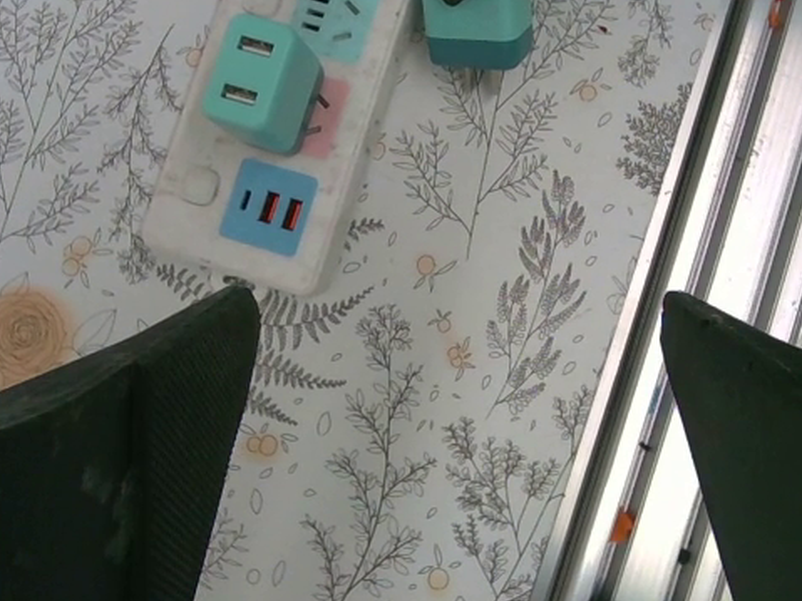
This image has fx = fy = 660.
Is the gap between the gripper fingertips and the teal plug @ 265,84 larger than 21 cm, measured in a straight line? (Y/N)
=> N
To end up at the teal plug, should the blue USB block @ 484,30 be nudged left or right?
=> left
